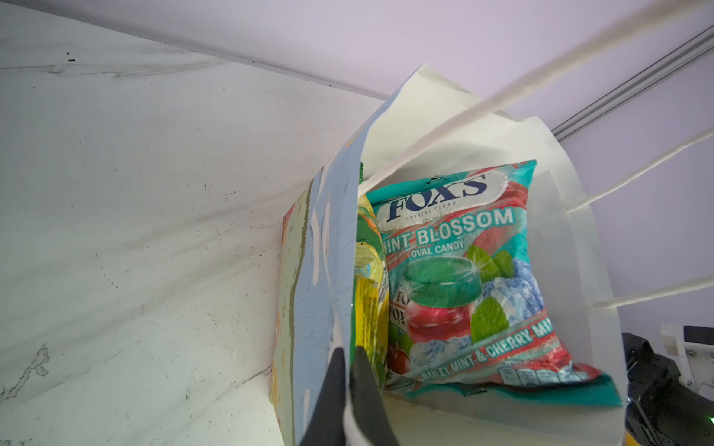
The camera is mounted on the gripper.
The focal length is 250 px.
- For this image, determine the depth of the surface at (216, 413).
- About 261 mm.
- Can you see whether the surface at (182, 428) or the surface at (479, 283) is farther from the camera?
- The surface at (182, 428).
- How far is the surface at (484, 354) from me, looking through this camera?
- About 139 mm.
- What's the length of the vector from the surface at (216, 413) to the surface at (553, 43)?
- About 755 mm.
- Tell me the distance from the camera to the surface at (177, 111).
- About 355 mm.
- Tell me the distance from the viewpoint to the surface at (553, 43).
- About 471 mm.
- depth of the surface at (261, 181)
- About 365 mm.
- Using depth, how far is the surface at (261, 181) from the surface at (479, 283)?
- About 314 mm.
